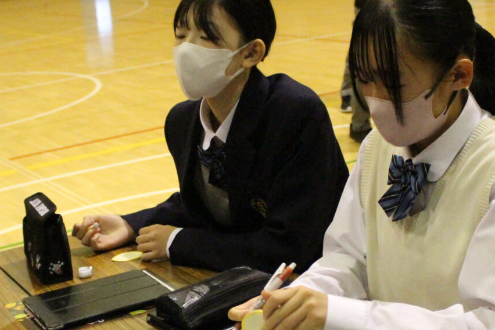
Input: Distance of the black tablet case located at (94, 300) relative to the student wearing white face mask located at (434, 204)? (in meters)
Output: That's roughly 0.57 m.
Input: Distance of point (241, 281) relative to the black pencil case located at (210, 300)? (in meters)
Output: That's roughly 0.08 m.
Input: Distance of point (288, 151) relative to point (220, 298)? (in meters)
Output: That's roughly 0.45 m.
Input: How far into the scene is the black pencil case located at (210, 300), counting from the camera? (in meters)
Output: 2.03 m.
